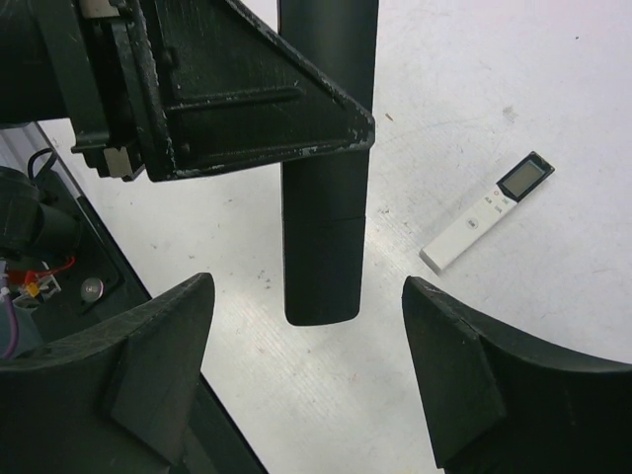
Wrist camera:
Q1. Quick one: lateral offset from the jaws to the white remote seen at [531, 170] (meters)? Count right as positive.
A1. +0.217

Q2. What is the projected distance from the fingertips to the white remote along the approach direction (meters)?
A2. 0.212

